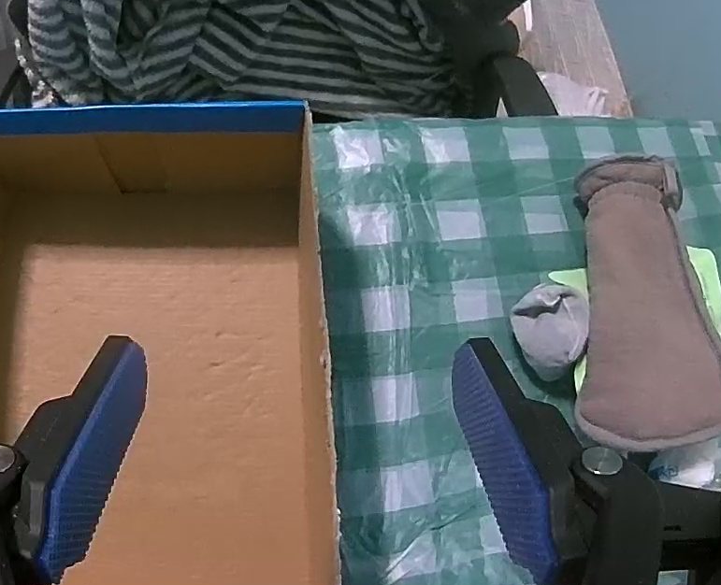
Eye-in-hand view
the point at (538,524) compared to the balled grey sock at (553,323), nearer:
point at (538,524)
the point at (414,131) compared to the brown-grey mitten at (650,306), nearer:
brown-grey mitten at (650,306)
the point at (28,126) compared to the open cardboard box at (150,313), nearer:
point at (28,126)
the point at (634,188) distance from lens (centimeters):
37.7
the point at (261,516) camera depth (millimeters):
339
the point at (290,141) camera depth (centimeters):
31.9
